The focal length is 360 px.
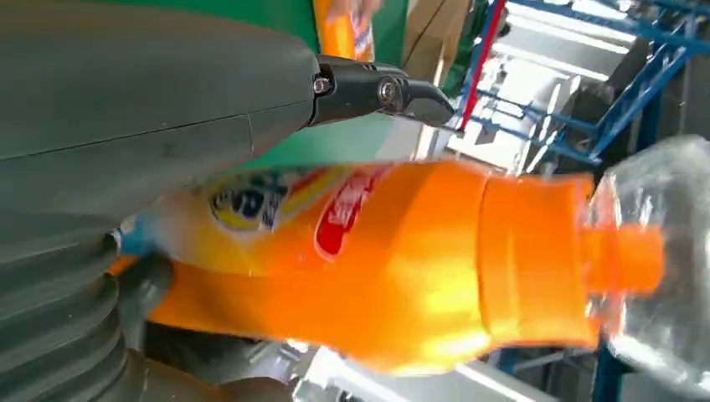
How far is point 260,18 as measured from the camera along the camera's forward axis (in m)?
0.399
